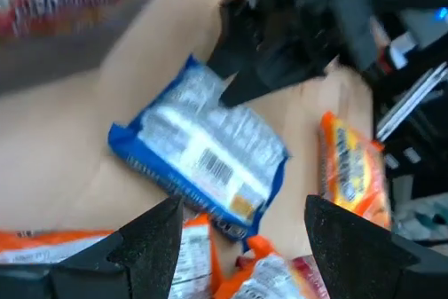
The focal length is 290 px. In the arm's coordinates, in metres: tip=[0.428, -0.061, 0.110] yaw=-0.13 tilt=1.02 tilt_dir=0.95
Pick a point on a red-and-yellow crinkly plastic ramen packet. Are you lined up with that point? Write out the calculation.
Red-and-yellow crinkly plastic ramen packet: pixel (352, 177)
Going straight down, the gripper lands at: (124, 251)
Offset right in the image ≈ 0.234 m
Offset up in the image ≈ 0.099 m
Image right, in the arm's axes = (cos(yaw), sin(yaw)) = (cos(-0.13), sin(-0.13)) = (0.992, -0.130)
Image up, in the arm's axes = (-sin(yaw), cos(yaw)) = (0.130, 0.992)
Move = offset right · image right + offset up · image up = 0.234 · (0.992, -0.130) + 0.099 · (0.130, 0.992) = (0.245, 0.068) m
Target = tip + move = (0.428, -0.061) + (0.245, 0.068) = (0.673, 0.007) m
Length of the move = √(0.245² + 0.068²) = 0.254 m
Lined up (within 0.02 m)? 0.254 ≥ 0.02, so no
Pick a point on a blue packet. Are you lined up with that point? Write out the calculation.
Blue packet: pixel (202, 146)
Going straight down, the gripper lands at: (124, 251)
Offset right in the image ≈ 0.035 m
Offset up in the image ≈ 0.076 m
Image right, in the arm's axes = (cos(yaw), sin(yaw)) = (cos(-0.13), sin(-0.13)) = (0.992, -0.130)
Image up, in the arm's axes = (-sin(yaw), cos(yaw)) = (0.130, 0.992)
Move = offset right · image right + offset up · image up = 0.035 · (0.992, -0.130) + 0.076 · (0.130, 0.992) = (0.045, 0.071) m
Target = tip + move = (0.428, -0.061) + (0.045, 0.071) = (0.473, 0.010) m
Length of the move = √(0.045² + 0.071²) = 0.084 m
Lined up (within 0.02 m)? 0.084 ≥ 0.02, so no
